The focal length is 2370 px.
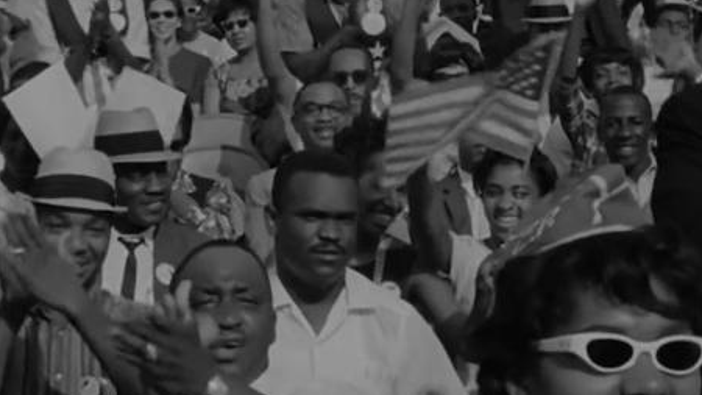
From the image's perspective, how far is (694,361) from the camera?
3427mm

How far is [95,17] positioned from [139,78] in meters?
2.08

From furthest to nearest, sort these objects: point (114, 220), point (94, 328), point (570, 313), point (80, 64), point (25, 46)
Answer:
1. point (25, 46)
2. point (80, 64)
3. point (114, 220)
4. point (94, 328)
5. point (570, 313)

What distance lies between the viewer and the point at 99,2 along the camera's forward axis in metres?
10.1

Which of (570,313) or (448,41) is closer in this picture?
(570,313)

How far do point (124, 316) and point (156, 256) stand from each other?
207cm

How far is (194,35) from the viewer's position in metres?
12.7

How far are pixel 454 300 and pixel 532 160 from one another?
54.3 inches

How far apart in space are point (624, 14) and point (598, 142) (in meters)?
3.71

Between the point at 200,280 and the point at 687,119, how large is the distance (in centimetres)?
120

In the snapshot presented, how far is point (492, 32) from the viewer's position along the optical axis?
424 inches

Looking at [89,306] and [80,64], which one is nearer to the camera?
[89,306]

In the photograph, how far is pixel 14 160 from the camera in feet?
23.6

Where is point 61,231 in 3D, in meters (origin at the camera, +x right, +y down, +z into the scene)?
(-0.69, 0.08, 5.66)

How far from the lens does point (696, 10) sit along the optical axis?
12.8 metres

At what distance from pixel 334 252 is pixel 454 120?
4.09 feet

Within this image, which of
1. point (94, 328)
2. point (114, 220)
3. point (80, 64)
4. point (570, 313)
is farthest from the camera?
point (80, 64)

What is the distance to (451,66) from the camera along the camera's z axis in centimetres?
947

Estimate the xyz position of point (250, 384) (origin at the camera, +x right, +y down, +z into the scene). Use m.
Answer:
(-0.19, 0.36, 4.52)

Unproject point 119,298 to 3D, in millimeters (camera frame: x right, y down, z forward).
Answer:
(-543, 238, 5564)

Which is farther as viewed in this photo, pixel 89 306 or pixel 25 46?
pixel 25 46

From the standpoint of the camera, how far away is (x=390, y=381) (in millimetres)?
5341

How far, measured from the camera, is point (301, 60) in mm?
9617
